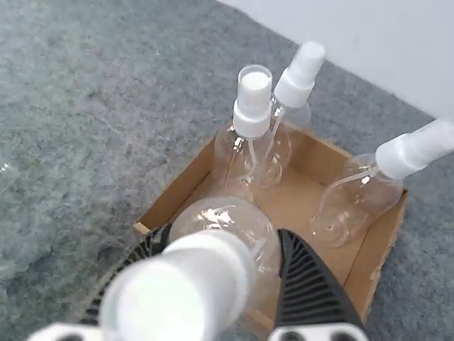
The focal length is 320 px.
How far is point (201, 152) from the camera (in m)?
0.259
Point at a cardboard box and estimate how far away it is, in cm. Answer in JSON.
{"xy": [355, 263], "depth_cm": 27.0}
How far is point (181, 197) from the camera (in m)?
0.273
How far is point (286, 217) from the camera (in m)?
0.290
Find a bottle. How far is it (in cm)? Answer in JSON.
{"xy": [367, 187], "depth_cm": 20.7}
